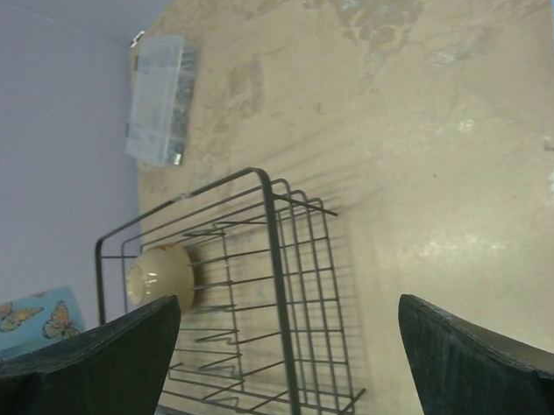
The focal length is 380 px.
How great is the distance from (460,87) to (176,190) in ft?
1.556

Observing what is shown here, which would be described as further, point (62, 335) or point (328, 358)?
point (328, 358)

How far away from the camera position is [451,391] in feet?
0.313

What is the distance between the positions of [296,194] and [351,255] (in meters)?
0.101

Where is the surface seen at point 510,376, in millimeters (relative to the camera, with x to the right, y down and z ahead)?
(45, 32, 70)

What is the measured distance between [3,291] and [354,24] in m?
0.648

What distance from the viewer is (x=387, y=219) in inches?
13.88

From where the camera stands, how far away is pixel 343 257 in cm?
38.8

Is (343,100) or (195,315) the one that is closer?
(343,100)

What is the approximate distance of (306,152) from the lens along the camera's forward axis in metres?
0.431

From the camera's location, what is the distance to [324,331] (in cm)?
37.5

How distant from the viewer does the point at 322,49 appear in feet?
1.368

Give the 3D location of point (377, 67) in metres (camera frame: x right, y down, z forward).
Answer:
(0.097, -0.135, 0.365)

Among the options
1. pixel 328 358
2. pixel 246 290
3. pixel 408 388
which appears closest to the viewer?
pixel 408 388

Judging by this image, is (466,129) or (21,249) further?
(21,249)

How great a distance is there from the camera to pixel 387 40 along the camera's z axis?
1.171 ft

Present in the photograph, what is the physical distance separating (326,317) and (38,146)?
23.56 inches

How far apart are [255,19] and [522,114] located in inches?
14.20

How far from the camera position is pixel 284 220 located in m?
0.452

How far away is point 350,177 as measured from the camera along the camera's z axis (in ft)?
1.263

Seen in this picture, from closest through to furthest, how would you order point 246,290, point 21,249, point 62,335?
point 62,335 < point 246,290 < point 21,249

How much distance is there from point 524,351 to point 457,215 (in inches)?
9.53

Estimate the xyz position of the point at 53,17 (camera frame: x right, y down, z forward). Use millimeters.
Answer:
(-423, -360, 736)
